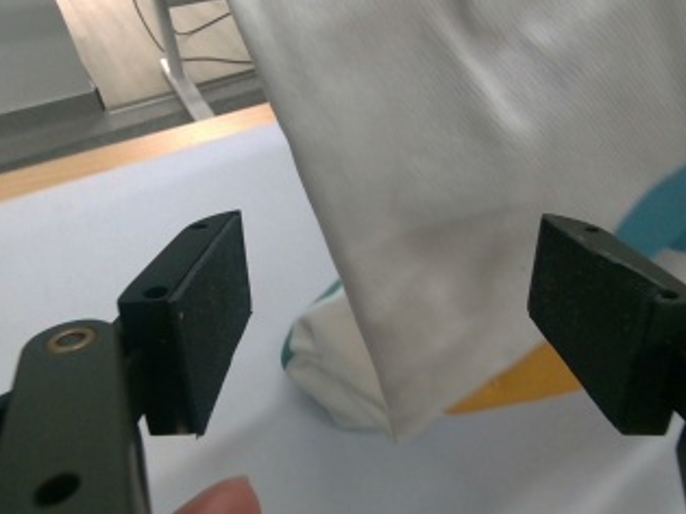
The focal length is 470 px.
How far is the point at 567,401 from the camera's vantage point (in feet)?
0.841

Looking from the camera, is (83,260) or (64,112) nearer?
(83,260)

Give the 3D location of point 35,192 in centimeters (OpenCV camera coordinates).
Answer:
(-23.0, -4.8, 36.0)

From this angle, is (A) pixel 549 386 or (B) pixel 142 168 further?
(B) pixel 142 168

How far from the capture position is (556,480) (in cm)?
22.8

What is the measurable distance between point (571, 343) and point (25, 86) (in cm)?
172.8

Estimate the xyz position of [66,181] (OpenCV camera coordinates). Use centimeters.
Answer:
(-21.9, -6.0, 38.1)

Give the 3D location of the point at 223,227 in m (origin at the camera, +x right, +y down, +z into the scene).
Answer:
(-0.025, -0.006, 0.099)

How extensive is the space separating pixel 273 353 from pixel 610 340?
21.1cm

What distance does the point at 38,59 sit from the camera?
54.96 inches

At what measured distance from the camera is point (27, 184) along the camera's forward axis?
0.380 m

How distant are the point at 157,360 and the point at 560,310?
7.9 centimetres

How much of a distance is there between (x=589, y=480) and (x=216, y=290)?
0.739ft

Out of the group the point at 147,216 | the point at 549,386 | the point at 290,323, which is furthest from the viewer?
the point at 147,216

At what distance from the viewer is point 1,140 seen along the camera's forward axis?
4.726ft

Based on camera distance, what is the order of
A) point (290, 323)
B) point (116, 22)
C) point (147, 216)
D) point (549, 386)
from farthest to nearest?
1. point (116, 22)
2. point (147, 216)
3. point (290, 323)
4. point (549, 386)

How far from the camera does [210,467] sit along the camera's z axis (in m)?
0.228

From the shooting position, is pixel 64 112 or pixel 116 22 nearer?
pixel 64 112

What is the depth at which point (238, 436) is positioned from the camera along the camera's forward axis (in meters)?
0.239

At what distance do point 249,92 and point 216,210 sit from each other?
1489 millimetres

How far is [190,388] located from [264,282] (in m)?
0.228

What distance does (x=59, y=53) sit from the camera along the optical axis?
141.9cm

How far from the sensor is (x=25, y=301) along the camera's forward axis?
0.957 ft
